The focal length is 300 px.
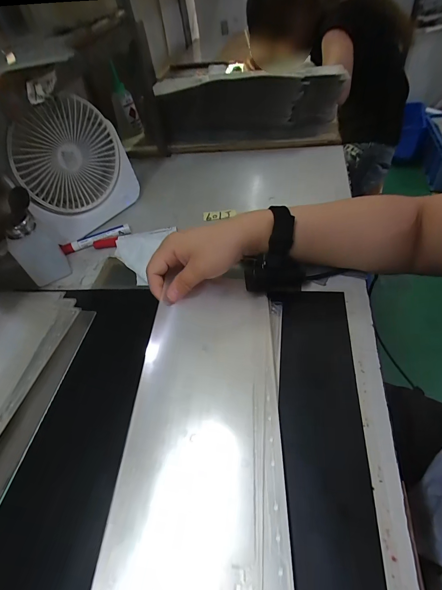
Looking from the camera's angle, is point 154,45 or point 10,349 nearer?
point 10,349

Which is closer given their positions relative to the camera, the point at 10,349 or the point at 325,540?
the point at 325,540

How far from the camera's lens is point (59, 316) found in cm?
38.4

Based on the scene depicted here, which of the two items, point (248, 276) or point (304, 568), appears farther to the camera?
point (248, 276)

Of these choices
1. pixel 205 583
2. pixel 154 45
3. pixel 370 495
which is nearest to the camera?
pixel 205 583

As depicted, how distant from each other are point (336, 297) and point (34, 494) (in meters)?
0.565

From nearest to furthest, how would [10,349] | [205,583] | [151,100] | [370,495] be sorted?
1. [205,583]
2. [370,495]
3. [10,349]
4. [151,100]

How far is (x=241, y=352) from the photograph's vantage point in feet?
1.093

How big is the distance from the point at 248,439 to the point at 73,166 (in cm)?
46.8

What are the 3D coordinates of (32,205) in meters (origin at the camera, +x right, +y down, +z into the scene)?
(-0.282, -0.134, 0.454)

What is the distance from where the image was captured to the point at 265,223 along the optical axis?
1.128 ft

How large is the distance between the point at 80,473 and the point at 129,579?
38.8 cm

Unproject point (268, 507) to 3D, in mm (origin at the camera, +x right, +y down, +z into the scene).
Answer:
(38, 166, 237)

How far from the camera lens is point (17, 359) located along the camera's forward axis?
1.148ft

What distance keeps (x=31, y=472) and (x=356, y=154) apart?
4.108 feet

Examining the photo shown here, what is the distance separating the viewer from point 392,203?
0.365 m

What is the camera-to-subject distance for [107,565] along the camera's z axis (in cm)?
21.9

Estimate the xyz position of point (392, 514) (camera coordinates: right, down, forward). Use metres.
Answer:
(0.131, 0.168, 0.231)

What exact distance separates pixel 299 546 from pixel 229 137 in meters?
0.760

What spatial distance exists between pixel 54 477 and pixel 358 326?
0.547 metres

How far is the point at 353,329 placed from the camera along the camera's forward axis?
0.341 m

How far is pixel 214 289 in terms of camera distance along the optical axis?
14.86 inches

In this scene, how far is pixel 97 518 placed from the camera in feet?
1.677
